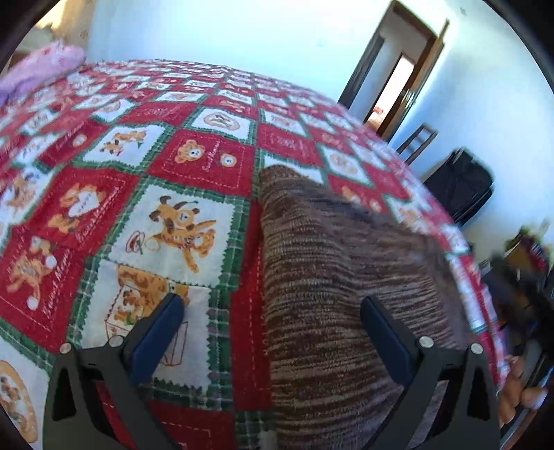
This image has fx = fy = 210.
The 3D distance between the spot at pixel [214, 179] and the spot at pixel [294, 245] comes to 96 millimeters.
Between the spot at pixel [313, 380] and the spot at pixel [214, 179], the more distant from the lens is the spot at pixel [214, 179].
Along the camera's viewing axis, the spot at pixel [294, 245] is 122 millimeters out.
